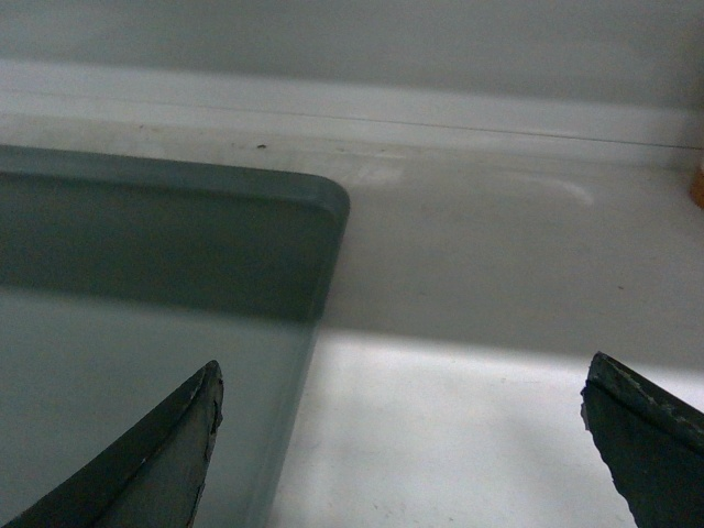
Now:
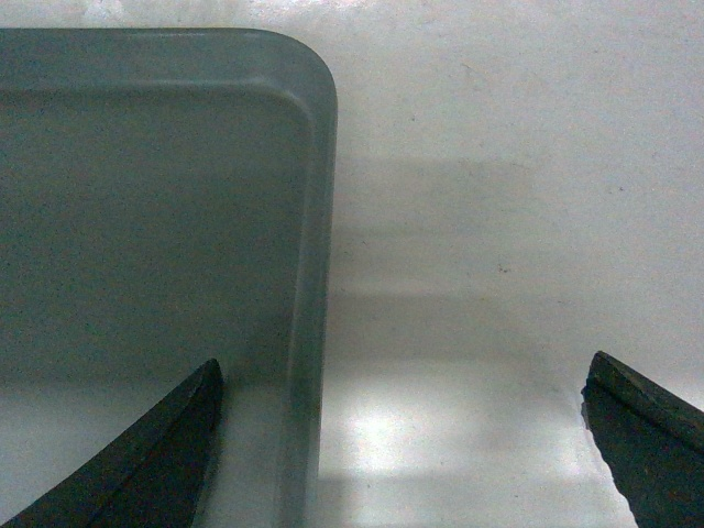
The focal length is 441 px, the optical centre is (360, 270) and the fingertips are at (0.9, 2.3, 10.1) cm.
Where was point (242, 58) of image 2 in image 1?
[306, 187]
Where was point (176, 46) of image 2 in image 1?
[280, 180]
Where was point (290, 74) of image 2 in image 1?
[327, 196]
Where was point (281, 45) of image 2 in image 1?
[325, 183]
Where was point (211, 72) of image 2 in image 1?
[290, 192]
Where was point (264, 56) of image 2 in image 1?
[317, 187]
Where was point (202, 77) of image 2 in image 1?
[286, 194]
